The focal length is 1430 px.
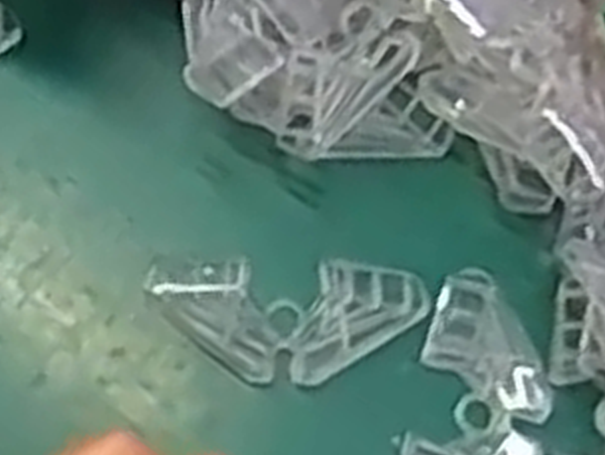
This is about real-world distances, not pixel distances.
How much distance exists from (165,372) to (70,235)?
41mm

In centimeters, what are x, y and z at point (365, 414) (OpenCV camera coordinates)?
(1.5, 4.4, 34.4)

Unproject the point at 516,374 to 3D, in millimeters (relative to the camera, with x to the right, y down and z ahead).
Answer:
(50, 34, 341)

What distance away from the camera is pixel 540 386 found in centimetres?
34.2

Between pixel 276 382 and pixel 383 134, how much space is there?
70 millimetres

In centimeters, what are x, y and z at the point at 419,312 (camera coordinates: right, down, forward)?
(2.8, 2.0, 35.0)

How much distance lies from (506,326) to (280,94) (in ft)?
0.25

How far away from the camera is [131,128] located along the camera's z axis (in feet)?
1.19

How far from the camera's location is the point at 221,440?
1.109 feet

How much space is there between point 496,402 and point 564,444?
1.9cm

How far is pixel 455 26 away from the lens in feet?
1.10

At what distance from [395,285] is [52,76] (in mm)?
101

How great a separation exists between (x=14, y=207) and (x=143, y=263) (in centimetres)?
3.4

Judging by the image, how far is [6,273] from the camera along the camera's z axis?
34.2 centimetres

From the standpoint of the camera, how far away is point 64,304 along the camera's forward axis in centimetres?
34.2

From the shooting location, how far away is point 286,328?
1.130 feet

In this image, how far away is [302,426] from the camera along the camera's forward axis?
342 mm

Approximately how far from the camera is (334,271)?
1.145 feet
